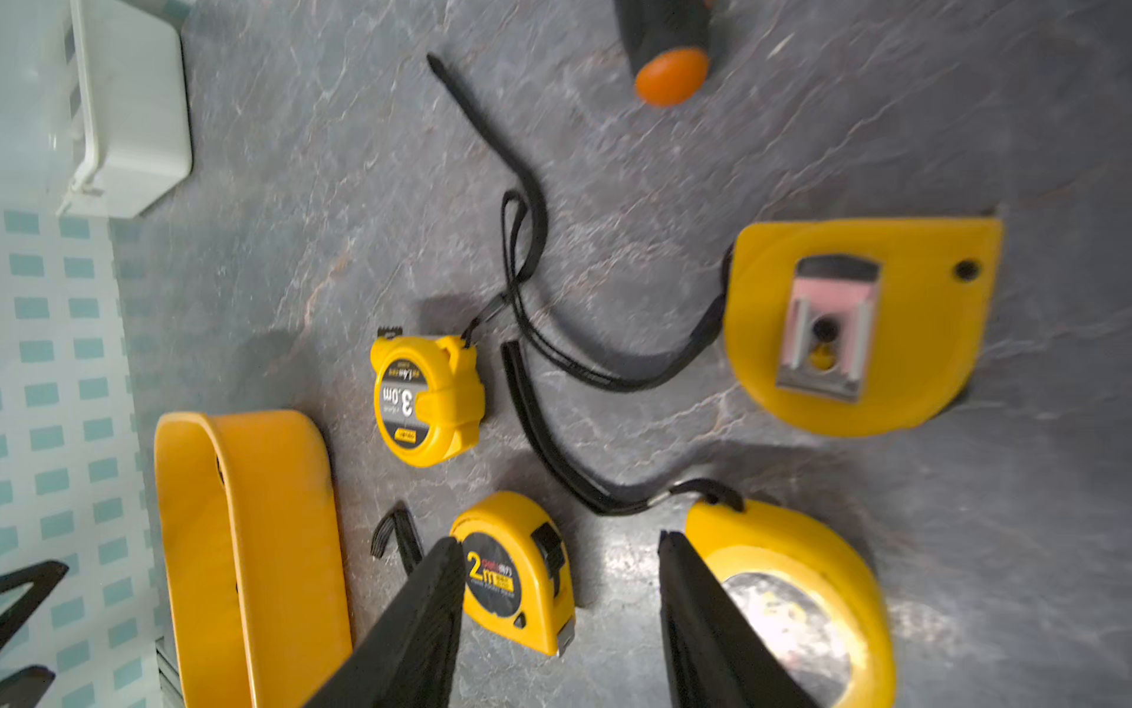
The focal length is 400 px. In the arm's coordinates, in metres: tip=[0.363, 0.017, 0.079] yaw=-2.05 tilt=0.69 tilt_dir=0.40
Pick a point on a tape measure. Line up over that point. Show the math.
Tape measure: at (430, 389)
Going straight down, the gripper lands at: (658, 475)
Offset right in the picture: about -0.094 m
Offset up in the picture: about 0.027 m
Picture right, in the arm's axes = (cos(yaw), sin(yaw)) = (cos(-2.05), sin(-2.05)) = (-0.461, -0.887)
Picture up, in the arm's axes = (-sin(yaw), cos(yaw)) = (0.887, -0.461)
Move = offset right * picture right + offset up * picture up = -0.094 * (-0.461, -0.887) + 0.027 * (0.887, -0.461) = (0.067, 0.071) m
New position = tip + move = (0.363, 0.017) + (0.067, 0.071) = (0.430, 0.088) m
Length of the move = sqrt(0.067^2 + 0.071^2) = 0.098 m
Lined up already (within 0.02 m)? 0.098 >= 0.02, so no
